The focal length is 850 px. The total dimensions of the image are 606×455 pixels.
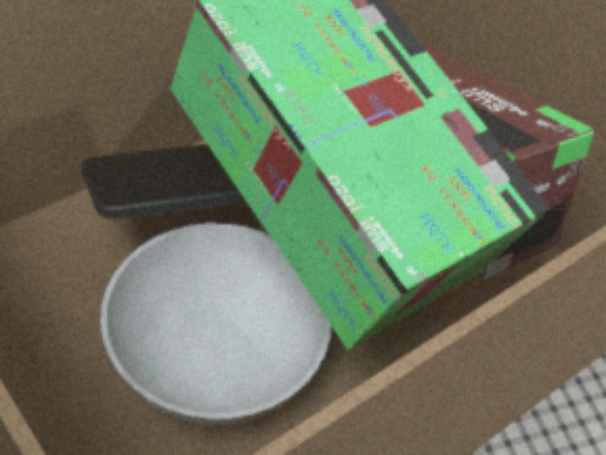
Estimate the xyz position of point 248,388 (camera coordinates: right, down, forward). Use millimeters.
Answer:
(-32, 96, 507)

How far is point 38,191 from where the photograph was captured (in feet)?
1.85

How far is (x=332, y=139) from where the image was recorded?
36.8 cm

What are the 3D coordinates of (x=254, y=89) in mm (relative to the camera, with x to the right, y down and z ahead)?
(-21, -61, 374)

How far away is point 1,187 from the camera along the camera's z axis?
539 millimetres

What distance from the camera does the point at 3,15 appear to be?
0.45 m

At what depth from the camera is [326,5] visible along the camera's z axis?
0.41 m

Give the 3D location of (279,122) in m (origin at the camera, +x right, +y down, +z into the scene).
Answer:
(-0.010, -0.045, 0.369)

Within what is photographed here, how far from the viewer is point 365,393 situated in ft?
0.91

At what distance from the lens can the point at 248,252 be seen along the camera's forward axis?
1.745 ft

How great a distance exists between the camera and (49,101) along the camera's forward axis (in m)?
0.51

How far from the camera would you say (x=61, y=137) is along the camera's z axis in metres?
0.54
